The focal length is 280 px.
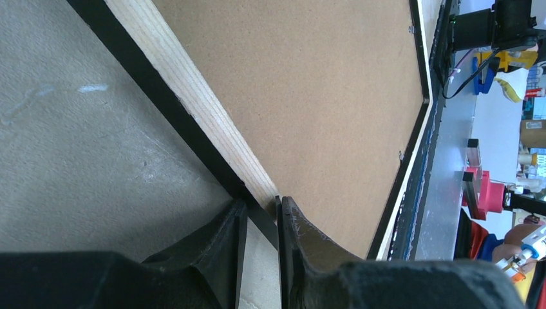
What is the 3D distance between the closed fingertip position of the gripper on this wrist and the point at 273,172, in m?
0.023

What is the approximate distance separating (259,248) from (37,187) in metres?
0.114

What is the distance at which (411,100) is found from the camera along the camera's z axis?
1.184 ft

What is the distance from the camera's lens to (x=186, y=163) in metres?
0.126

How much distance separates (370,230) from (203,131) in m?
0.237

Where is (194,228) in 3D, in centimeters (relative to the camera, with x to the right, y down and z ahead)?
(-3.9, 3.4, 13.2)

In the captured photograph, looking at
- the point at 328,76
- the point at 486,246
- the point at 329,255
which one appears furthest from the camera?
the point at 486,246

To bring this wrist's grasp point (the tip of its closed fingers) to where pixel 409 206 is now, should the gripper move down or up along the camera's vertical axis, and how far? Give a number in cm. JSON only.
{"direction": "down", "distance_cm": 4.9}

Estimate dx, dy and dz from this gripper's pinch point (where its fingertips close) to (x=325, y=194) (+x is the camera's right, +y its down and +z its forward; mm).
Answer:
(45, 4, 64)

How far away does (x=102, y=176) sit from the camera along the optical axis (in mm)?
100

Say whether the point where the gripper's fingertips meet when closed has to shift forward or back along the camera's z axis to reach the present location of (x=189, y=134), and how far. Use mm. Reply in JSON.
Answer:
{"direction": "back", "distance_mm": 32}

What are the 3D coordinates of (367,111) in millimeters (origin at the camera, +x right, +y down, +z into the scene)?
(85, -43, 260)

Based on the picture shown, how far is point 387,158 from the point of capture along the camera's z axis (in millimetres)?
310

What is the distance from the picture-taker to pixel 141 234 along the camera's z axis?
0.112 m

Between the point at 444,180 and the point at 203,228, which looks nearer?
the point at 203,228

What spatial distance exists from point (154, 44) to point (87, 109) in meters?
0.033

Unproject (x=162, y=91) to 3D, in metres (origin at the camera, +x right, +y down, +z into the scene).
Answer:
(-0.042, -0.024, 0.102)

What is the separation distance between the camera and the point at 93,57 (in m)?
0.095

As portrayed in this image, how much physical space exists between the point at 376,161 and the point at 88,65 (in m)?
0.260

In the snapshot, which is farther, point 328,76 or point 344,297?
point 328,76

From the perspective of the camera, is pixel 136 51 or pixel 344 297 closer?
pixel 344 297

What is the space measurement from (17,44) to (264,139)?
4.11 inches

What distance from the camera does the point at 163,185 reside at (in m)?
0.119

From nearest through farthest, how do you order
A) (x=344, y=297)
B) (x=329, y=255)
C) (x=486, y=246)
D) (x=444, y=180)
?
(x=344, y=297), (x=329, y=255), (x=444, y=180), (x=486, y=246)

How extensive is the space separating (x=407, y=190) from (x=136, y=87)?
38.1 cm

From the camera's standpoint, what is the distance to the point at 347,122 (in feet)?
0.753

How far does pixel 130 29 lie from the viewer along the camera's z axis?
0.087 m
